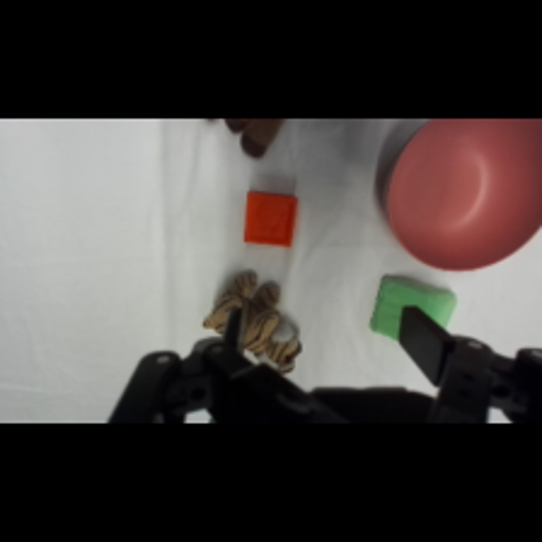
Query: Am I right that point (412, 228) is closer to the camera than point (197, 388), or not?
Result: no
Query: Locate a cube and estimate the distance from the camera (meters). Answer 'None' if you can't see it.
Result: (269, 218), 0.333 metres
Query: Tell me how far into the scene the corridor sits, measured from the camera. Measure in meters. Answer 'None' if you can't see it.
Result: None
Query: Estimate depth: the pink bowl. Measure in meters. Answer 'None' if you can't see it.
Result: about 0.364 metres
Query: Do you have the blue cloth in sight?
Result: no
